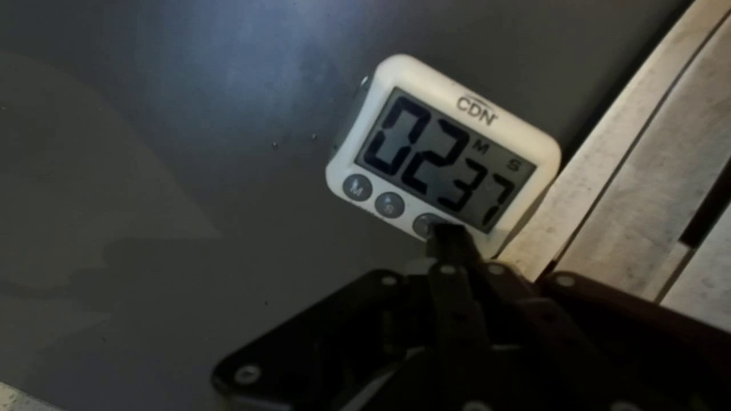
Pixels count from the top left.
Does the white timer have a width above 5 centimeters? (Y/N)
Y
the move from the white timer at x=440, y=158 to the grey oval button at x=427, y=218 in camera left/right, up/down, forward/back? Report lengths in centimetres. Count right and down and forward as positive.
-0.4, 2.4, 0.7
